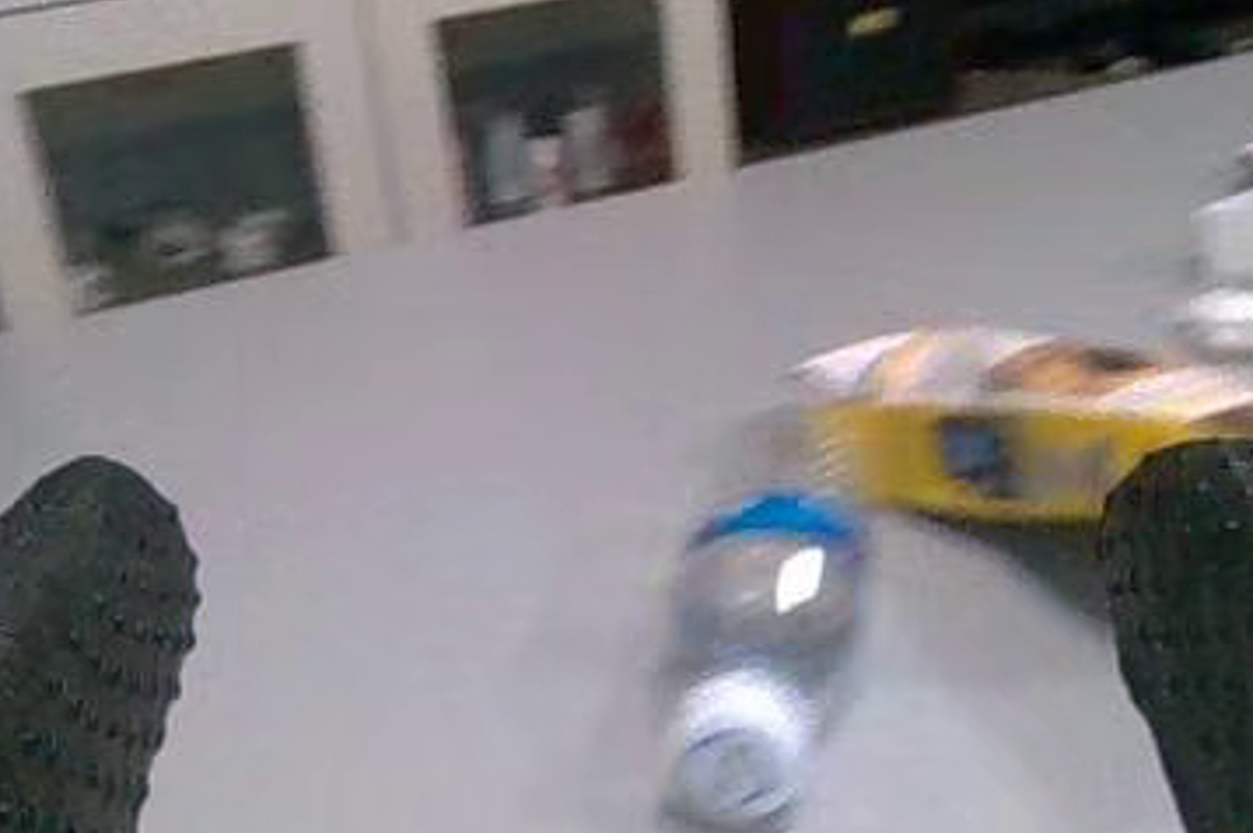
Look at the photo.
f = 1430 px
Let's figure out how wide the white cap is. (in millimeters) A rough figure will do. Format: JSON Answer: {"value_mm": 29}
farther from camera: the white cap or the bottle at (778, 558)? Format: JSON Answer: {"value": "bottle"}
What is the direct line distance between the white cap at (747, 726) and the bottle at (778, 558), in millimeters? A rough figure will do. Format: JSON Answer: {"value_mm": 60}
